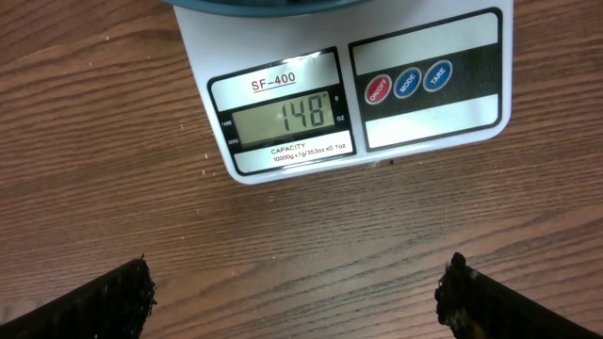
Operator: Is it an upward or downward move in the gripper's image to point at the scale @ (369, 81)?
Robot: up
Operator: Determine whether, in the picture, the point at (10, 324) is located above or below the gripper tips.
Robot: below
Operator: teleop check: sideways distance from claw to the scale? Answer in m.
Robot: 0.034 right
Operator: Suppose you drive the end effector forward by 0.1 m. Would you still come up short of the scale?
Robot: no
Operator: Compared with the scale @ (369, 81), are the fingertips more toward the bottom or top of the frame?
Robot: bottom
